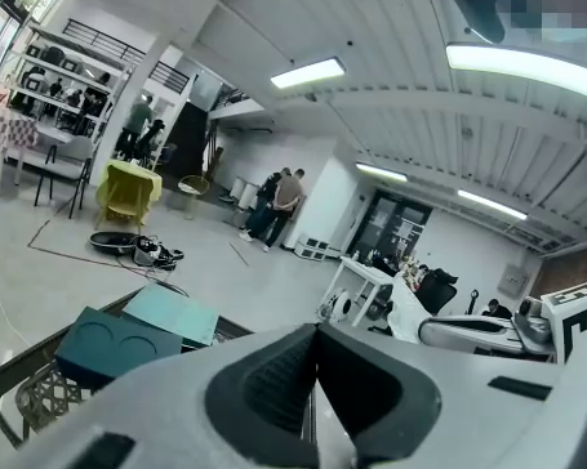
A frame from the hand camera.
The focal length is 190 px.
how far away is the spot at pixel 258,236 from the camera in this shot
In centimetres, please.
Estimated at 397.8 cm.
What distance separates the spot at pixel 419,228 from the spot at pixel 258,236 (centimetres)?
Approximately 383.9 cm.
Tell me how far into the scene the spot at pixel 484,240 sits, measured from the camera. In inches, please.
Estimated at 132.9 in.
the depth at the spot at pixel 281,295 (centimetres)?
That's 238.1 cm.
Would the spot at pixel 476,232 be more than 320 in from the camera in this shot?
No.
